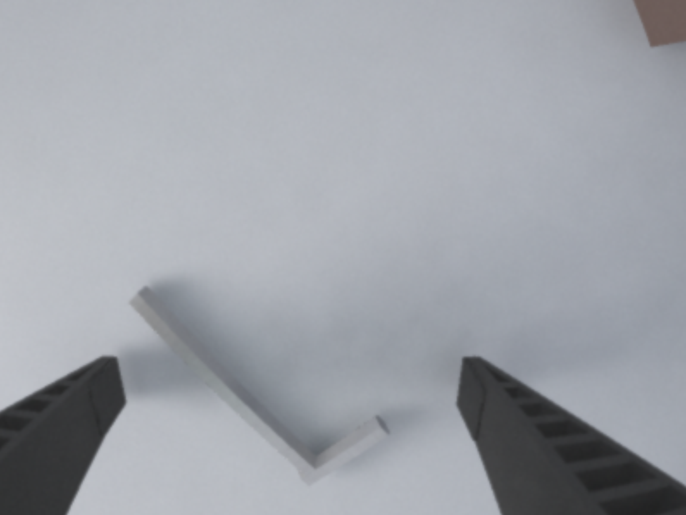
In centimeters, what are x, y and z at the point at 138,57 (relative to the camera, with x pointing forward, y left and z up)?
(10.8, 5.3, 5.3)

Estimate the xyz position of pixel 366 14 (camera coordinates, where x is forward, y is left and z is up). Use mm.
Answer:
(111, -6, 63)

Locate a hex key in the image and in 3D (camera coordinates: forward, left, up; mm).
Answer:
[247,402], at (128, 27, -41)

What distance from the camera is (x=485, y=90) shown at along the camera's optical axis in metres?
0.117

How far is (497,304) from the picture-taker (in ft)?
0.434

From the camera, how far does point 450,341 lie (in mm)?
134

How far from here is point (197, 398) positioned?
5.24 inches

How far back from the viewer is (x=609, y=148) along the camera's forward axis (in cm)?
12.3

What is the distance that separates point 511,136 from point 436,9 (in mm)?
40

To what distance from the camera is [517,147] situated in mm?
122

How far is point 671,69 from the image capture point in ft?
0.388

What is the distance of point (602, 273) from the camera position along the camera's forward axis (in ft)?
0.436

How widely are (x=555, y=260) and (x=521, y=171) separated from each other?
0.096 ft
